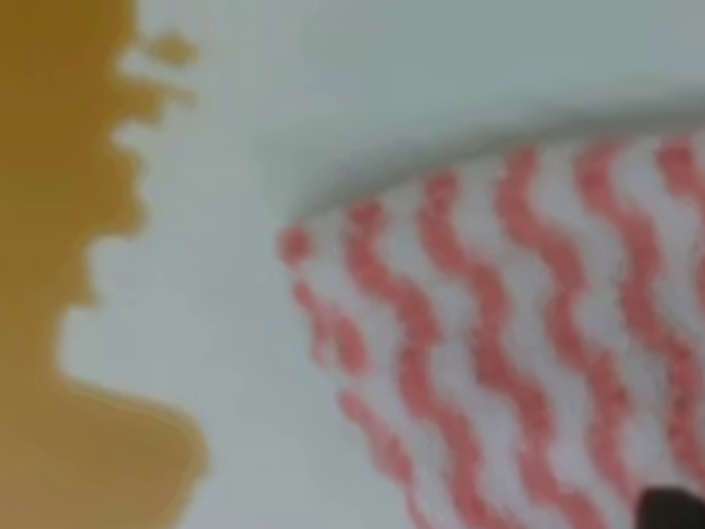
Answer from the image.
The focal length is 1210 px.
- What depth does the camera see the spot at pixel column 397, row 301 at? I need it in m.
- 0.213 metres
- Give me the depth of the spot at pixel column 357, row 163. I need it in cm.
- 22.3 centimetres
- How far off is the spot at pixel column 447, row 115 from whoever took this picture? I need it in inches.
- 8.6 inches
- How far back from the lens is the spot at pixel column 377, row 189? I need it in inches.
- 8.7 inches
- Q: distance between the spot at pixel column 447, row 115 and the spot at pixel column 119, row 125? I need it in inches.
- 2.5 inches
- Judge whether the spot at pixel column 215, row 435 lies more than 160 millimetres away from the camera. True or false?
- true
